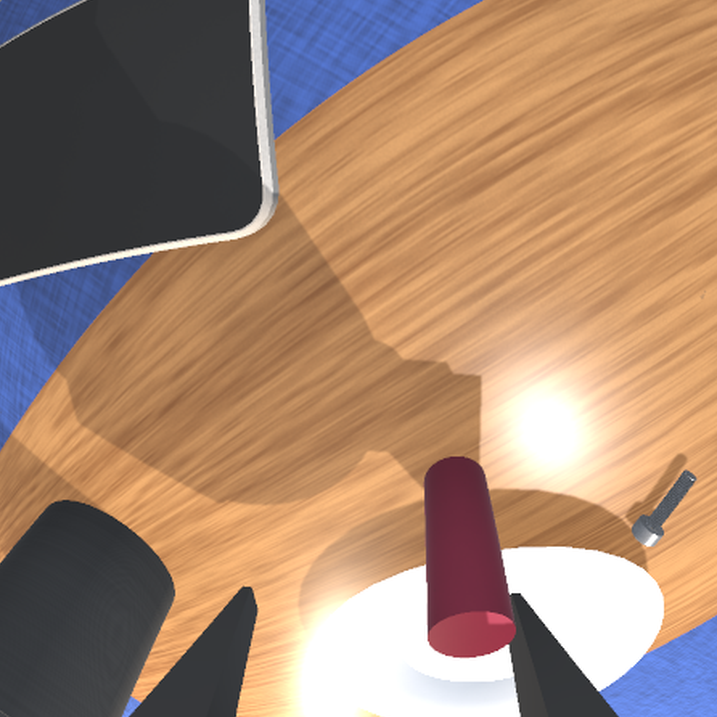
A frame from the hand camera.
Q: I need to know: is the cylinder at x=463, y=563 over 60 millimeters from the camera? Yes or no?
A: yes
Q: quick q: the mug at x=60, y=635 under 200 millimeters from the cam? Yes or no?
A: yes
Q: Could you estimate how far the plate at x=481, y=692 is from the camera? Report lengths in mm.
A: 174
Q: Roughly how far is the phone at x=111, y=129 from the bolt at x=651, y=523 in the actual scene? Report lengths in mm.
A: 202
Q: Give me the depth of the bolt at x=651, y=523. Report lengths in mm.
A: 126
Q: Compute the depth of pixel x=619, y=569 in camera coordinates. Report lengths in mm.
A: 124
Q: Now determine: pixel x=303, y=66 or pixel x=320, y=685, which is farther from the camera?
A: pixel x=320, y=685
